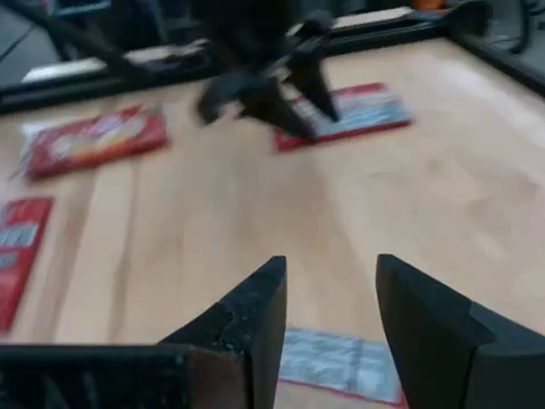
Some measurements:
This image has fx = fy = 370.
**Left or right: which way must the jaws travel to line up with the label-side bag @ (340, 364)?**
right

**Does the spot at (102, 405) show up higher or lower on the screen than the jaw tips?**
lower

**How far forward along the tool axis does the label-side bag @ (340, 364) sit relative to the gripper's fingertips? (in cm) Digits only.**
7.8

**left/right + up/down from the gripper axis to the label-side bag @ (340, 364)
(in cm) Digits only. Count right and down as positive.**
[1.7, 11.0]

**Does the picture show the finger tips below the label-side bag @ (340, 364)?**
no

